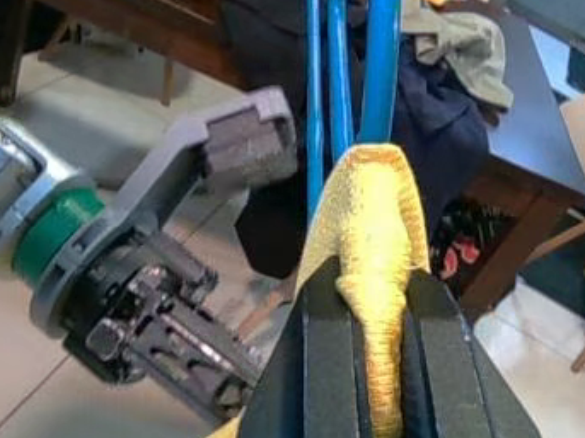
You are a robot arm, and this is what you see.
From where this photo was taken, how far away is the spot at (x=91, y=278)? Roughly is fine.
287 mm.
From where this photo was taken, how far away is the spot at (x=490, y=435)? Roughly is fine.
72 mm.
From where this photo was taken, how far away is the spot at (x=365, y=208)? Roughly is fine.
97 mm.
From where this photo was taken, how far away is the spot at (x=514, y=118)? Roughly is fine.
848 mm.
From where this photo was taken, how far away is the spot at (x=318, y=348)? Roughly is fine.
78 mm.
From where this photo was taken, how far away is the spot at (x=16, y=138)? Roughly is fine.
304 mm.
